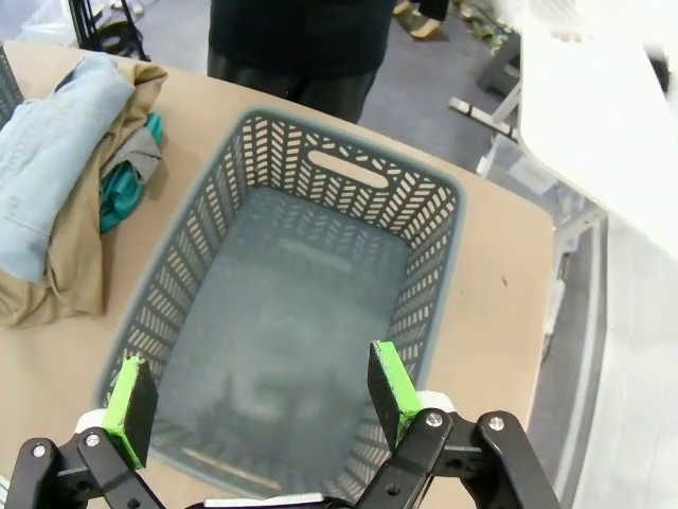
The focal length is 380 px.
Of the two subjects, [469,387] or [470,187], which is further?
[470,187]

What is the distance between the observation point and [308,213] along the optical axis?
0.43 m

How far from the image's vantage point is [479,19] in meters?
2.13

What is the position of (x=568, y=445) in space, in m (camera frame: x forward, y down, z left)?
(1.248, 0.743, -0.932)

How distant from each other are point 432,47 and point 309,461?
2230 mm

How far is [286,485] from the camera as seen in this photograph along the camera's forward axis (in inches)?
10.85

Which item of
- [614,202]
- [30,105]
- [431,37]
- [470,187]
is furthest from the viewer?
[431,37]

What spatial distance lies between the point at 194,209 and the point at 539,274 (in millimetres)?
419

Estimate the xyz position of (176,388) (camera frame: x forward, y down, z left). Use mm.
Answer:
(343, 123, 160)

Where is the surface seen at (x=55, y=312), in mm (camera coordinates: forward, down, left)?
(344, 55, 314)

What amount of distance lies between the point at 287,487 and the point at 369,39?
24.50 inches

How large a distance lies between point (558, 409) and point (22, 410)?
1643 millimetres

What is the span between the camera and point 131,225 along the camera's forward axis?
1.300 feet

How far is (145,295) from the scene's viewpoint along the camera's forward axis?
0.26 meters

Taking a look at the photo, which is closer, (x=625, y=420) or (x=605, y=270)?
(x=625, y=420)

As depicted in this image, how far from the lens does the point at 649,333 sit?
112.2 centimetres

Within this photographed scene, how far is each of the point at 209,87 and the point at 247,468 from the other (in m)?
0.47

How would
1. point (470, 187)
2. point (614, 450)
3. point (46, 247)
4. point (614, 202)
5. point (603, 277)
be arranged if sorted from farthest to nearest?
point (603, 277), point (614, 450), point (614, 202), point (470, 187), point (46, 247)

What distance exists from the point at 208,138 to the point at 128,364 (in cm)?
40.3

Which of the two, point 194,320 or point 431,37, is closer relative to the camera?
point 194,320

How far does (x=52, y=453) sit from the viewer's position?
0.07m

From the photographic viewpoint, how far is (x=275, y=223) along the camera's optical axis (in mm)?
423

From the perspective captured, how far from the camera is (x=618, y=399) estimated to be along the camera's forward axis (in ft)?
3.80
